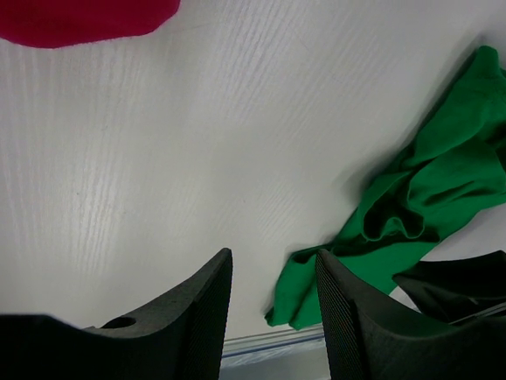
### Along the approach vector, what's the offset from the TCP to the green cloth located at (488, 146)? In inches, please. Digits only.
4.4

### Does the green cloth lie on the left-hand or right-hand side of the gripper?
right

